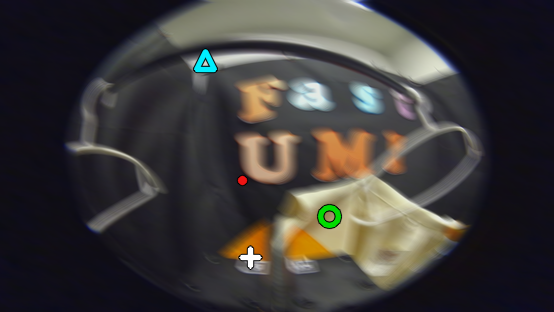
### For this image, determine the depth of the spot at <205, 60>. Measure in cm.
85.7

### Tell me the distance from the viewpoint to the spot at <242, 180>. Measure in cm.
84.5

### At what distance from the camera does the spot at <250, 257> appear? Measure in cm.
7.2

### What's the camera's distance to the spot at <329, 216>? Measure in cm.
15.0

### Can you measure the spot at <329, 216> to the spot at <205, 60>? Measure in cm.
149.5

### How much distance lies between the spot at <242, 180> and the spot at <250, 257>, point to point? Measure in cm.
80.3

